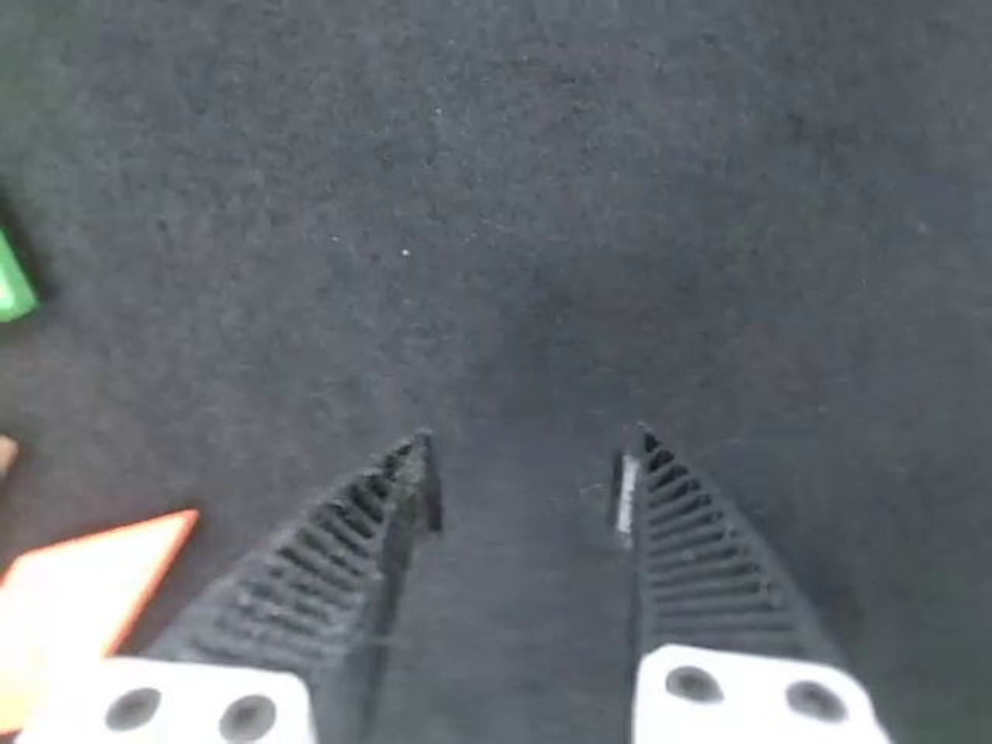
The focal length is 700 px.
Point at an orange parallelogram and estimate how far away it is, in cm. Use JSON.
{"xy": [86, 599], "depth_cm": 14.7}
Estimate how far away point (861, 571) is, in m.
0.172
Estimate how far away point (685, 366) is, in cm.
16.6
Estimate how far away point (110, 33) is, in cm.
15.4
